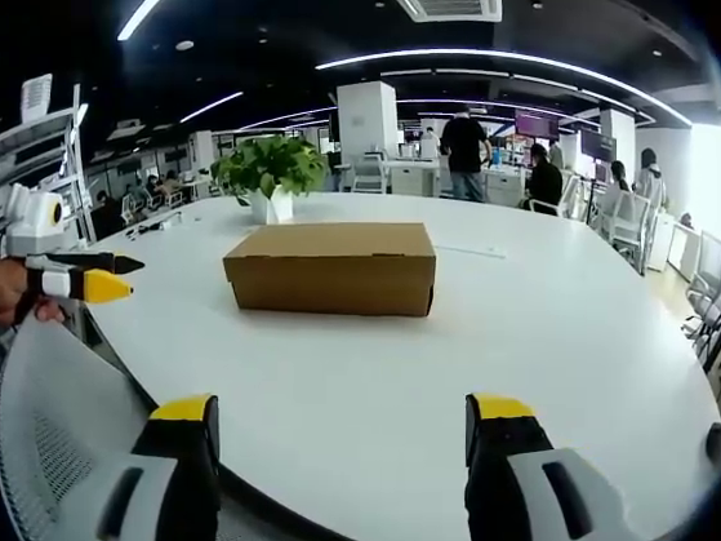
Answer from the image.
[request] How far does the surface at <497, 103> sit from the surface at <350, 123> (centimeters)? Leave out the unit.
[reply] 350.1
[request] Is it the case that the surface at <385, 338> is closer to the camera than the surface at <350, 123>?
[reply] Yes
[request] Estimate the distance between the camera and the surface at <178, 141>. I need it in centimeters. Leave out the unit.
[reply] 533.0
[request] Which is at less depth: the surface at <319, 407> or the surface at <160, 314>?
[reply] surface at <319, 407>
